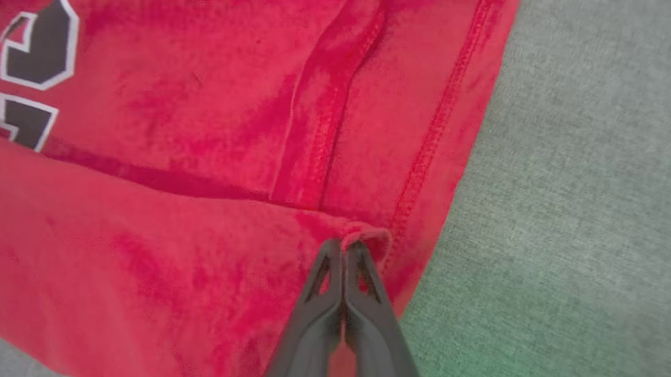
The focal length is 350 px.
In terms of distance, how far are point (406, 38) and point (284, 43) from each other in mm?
50

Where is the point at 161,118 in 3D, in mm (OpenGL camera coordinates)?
(-73, 29, -147)

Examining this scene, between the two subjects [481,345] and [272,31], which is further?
[272,31]

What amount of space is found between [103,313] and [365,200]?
105mm

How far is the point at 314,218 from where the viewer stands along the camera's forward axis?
118 mm

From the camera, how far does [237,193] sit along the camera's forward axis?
0.134 m

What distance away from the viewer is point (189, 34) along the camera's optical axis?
0.154 meters

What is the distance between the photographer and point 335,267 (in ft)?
0.296

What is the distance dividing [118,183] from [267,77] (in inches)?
2.82

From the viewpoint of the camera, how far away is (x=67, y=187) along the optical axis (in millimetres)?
133

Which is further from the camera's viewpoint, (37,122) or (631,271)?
(37,122)

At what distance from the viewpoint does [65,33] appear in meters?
0.146

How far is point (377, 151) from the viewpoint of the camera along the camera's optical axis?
0.130 metres

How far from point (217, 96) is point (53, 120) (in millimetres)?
75

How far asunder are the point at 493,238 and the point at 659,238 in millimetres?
54

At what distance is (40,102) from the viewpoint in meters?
0.152

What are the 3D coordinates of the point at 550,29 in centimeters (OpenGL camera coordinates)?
(8.7, 6.4, -14.1)

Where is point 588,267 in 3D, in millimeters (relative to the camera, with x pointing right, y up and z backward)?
(83, -26, -108)

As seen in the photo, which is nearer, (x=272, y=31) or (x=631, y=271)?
(x=631, y=271)

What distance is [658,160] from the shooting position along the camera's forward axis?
0.117 m

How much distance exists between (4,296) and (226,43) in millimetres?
141
